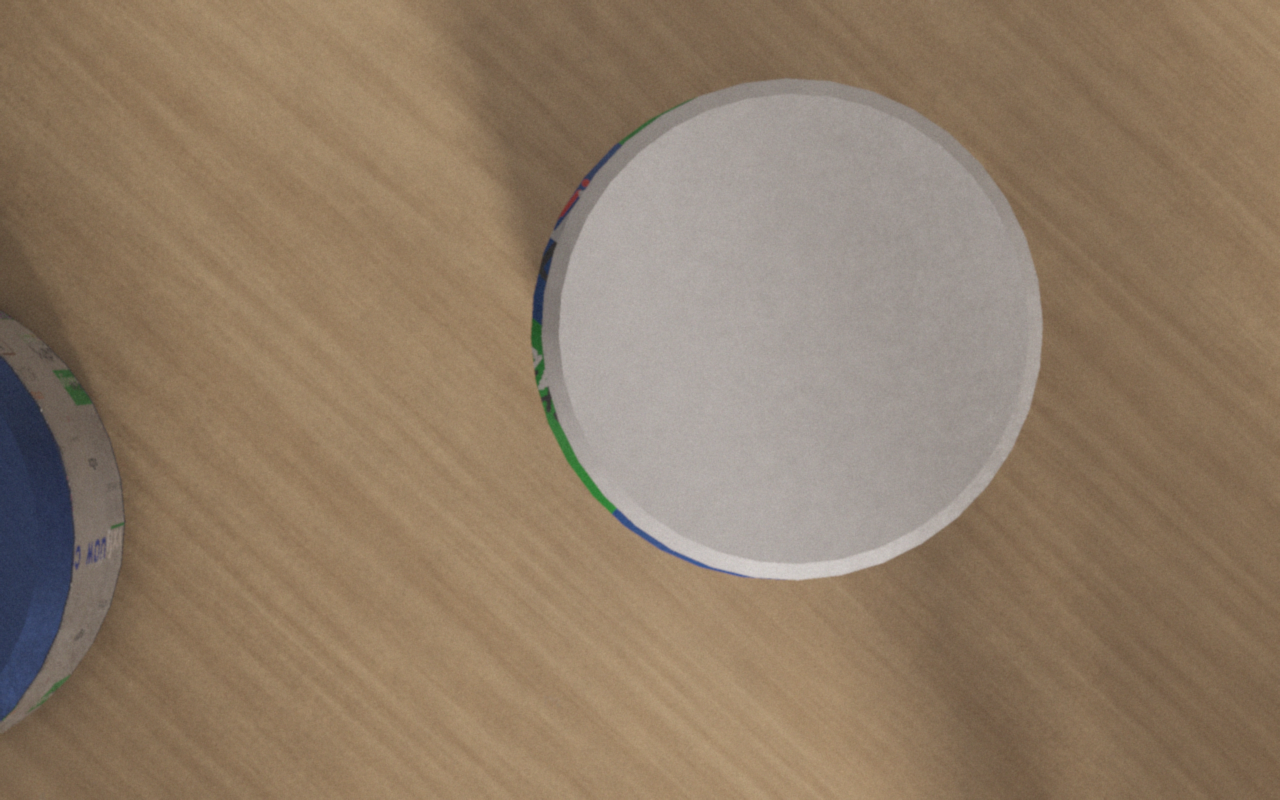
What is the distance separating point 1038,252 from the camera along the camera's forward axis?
0.974 ft

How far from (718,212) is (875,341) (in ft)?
0.07

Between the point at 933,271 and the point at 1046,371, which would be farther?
the point at 1046,371

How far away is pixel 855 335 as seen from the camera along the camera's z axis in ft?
0.61

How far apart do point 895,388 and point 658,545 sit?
0.124 ft

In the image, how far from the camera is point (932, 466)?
186mm

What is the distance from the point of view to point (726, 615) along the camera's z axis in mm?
299

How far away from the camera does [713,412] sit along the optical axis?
0.18 metres

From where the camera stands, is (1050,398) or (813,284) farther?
(1050,398)

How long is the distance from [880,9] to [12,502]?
167 mm

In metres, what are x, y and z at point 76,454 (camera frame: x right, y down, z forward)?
(-0.092, 0.009, 0.275)

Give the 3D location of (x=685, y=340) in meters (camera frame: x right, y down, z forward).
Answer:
(0.005, -0.007, 0.185)

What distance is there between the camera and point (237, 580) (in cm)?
29.8

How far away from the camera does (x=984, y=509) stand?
0.30m

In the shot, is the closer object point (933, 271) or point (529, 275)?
point (933, 271)

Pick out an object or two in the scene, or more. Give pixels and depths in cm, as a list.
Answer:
- jar (786, 330): 18.5 cm

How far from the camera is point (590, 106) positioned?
0.30 meters

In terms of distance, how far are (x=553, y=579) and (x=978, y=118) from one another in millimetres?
111
